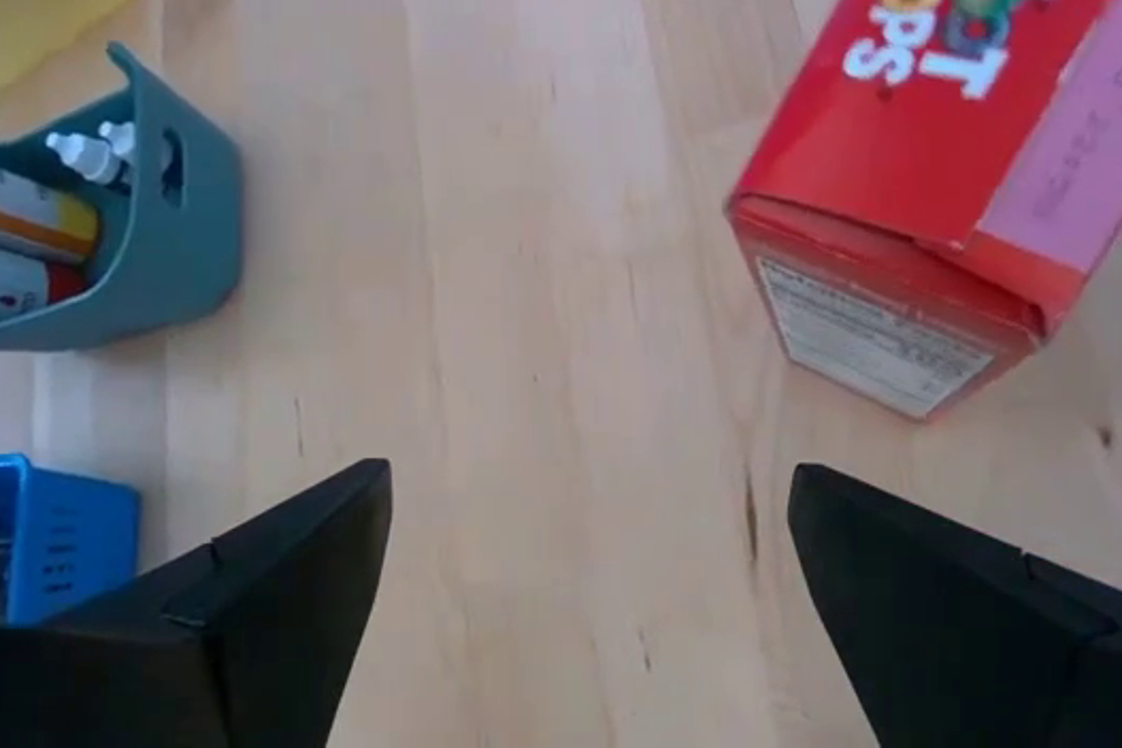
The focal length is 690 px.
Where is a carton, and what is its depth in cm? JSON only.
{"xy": [944, 175], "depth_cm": 8.2}
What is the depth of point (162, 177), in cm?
26.9
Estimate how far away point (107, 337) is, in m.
0.31
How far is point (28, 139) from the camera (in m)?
0.31
